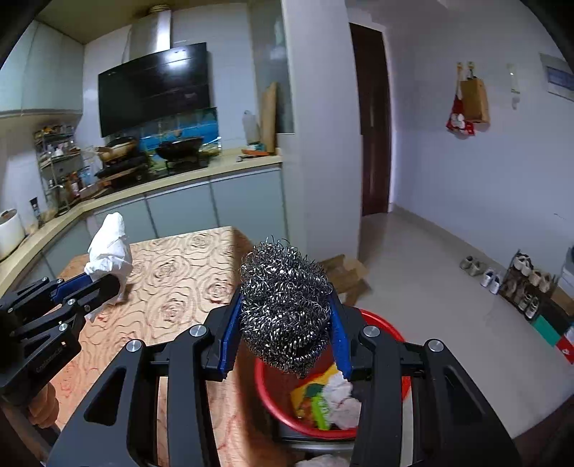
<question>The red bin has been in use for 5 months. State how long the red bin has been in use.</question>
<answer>5 months</answer>
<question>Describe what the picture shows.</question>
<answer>A gripper holds a shiny steel wool ball above a red bin in a home with a kitchen counter, a patterned tablecloth and shoes along the wall.</answer>
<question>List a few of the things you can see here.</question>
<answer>steel wool, patterned tablecloth, red bin, woks, shoes, cabinets</answer>
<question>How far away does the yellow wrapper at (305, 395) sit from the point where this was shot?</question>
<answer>0.30 m.</answer>
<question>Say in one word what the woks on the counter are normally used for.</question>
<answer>cooking</answer>
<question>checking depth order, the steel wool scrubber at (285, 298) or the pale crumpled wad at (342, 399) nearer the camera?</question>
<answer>The steel wool scrubber.</answer>
